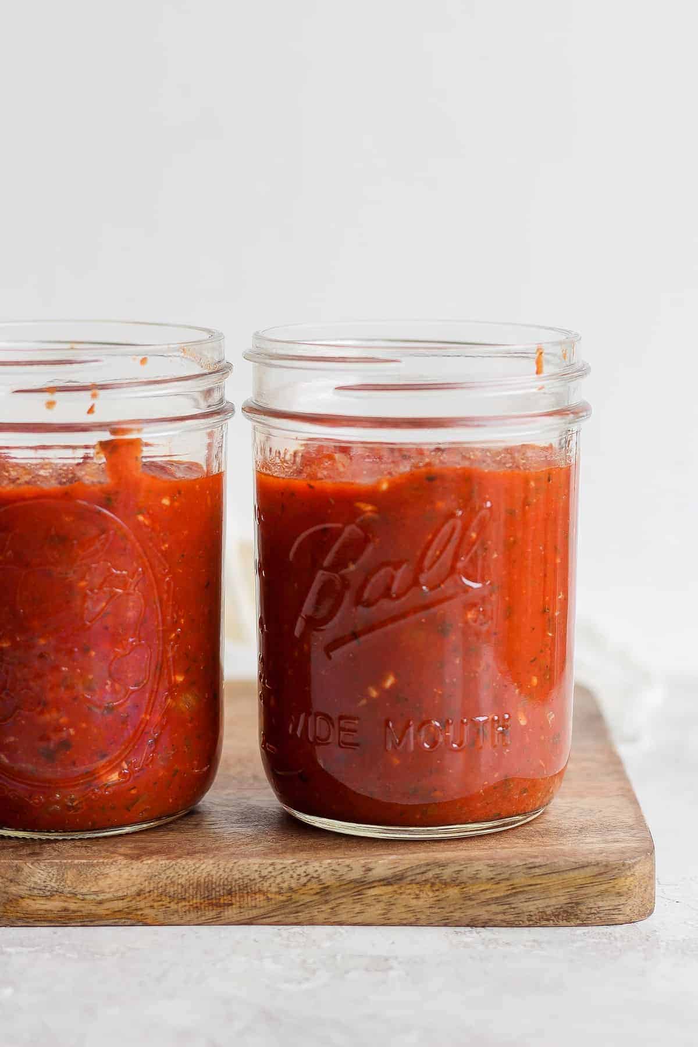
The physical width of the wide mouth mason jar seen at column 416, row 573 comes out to 7.6 centimeters.
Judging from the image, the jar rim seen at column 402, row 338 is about 8.5 centimeters long.
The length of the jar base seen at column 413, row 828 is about 6.3 centimeters.
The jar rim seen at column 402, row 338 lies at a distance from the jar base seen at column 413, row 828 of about 13.3 centimeters.
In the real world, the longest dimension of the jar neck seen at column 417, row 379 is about 8.0 centimeters.
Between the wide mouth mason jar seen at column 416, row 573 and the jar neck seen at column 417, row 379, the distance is 4.7 centimeters.
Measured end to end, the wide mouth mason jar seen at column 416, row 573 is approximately 12.4 centimeters.
